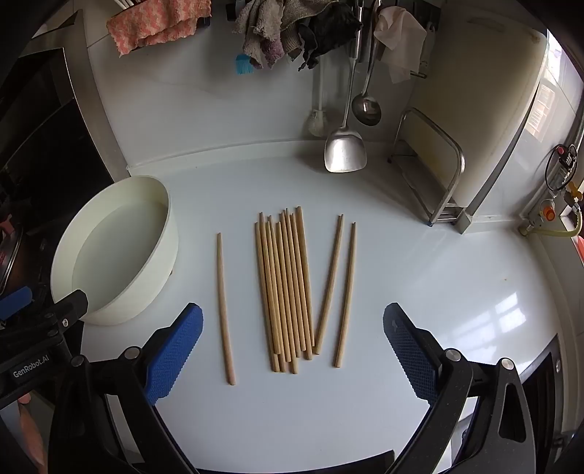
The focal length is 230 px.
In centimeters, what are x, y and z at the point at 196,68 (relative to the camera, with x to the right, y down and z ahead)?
(-18.7, -34.7, 29.7)

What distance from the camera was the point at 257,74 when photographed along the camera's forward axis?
0.34m

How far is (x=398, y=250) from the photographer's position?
0.35 meters

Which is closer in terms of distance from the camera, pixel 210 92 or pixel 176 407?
pixel 176 407

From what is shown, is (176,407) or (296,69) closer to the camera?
(176,407)

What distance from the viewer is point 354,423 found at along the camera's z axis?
20.3cm

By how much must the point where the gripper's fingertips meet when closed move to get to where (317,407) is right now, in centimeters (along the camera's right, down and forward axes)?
(2.7, 15.4, 8.8)

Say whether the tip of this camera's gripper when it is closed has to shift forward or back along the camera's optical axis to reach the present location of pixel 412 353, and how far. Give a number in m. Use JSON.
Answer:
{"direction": "back", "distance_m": 0.054}

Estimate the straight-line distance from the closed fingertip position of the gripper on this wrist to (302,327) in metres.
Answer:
0.16

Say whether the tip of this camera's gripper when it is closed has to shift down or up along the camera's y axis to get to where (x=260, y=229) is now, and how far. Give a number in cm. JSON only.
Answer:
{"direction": "up", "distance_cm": 6.8}

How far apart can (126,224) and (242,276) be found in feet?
0.87

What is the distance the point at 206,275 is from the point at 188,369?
0.469 feet

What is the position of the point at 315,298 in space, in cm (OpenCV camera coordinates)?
(3.1, 6.9, 30.1)

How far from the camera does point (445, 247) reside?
13.92 inches

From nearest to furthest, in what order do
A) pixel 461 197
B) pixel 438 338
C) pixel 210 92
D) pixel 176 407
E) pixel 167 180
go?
pixel 176 407
pixel 438 338
pixel 461 197
pixel 210 92
pixel 167 180

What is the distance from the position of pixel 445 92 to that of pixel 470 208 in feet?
0.77

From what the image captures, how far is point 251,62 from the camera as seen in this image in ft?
0.82

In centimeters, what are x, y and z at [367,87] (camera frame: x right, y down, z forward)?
(14.1, -30.8, 33.1)

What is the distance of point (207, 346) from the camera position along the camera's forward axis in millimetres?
259

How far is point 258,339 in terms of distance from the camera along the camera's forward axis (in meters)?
0.27

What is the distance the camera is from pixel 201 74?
0.31 meters

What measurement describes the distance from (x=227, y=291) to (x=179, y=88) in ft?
1.34

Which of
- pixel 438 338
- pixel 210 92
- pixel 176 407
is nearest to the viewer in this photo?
pixel 176 407

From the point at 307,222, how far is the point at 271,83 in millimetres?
293

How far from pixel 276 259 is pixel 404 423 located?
0.30 meters

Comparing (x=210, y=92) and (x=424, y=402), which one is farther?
(x=210, y=92)

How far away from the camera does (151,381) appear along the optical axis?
0.06m
